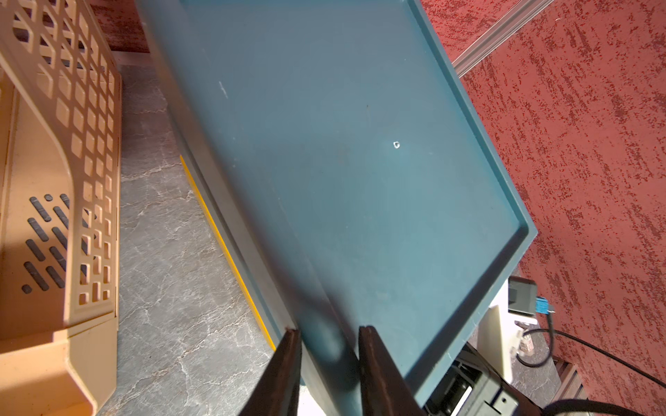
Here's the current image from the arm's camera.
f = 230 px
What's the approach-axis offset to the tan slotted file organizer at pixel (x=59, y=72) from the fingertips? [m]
0.121 meters
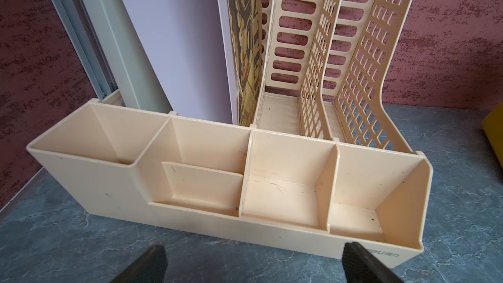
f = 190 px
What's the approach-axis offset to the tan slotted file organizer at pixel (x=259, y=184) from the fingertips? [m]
0.108 meters
